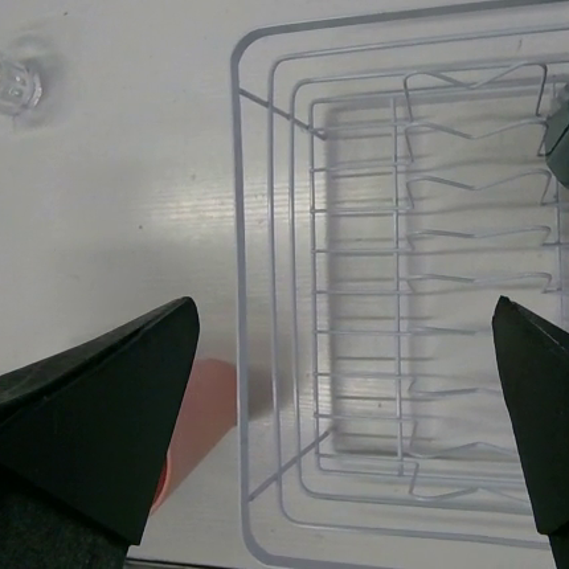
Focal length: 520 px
I want to know the distance between the gripper fingertips and the dish rack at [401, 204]. I need it in centimetres. A rough figure will do. Just the number.
25

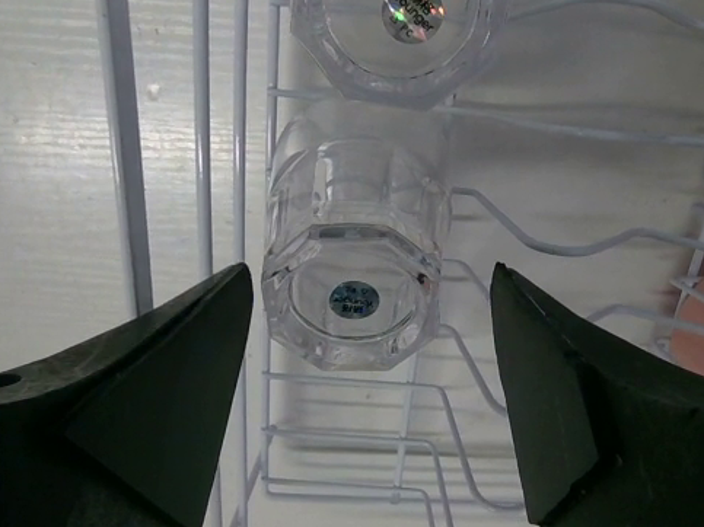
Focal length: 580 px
I want to know the distance between the gripper fingertips and the rack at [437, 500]. I need it in centimetres. A rough figure will do. Just the number.
21

